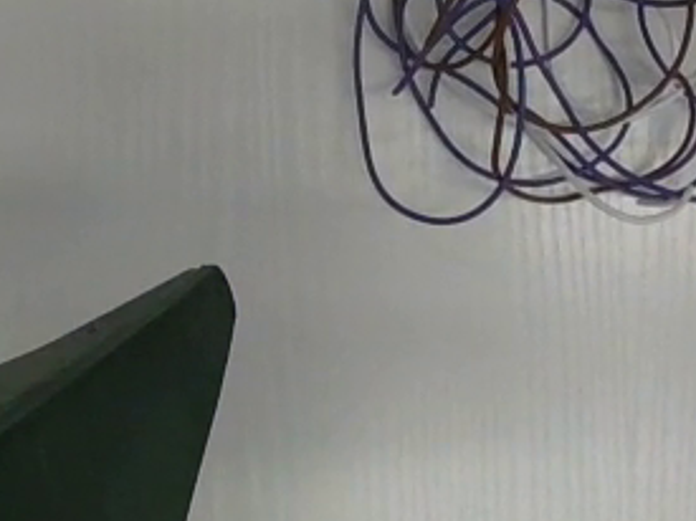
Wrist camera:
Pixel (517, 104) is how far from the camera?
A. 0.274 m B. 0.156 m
A.
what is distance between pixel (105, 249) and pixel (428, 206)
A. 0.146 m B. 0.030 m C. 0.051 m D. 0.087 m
D.
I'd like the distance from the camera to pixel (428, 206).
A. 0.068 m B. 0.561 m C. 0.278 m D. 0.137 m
C.
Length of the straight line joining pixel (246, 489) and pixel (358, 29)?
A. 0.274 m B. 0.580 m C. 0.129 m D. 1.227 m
C.
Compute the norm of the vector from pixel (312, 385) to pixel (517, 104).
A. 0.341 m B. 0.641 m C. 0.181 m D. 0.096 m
D.
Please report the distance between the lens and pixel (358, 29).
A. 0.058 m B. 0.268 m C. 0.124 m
B.
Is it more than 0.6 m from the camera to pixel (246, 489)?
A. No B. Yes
A.
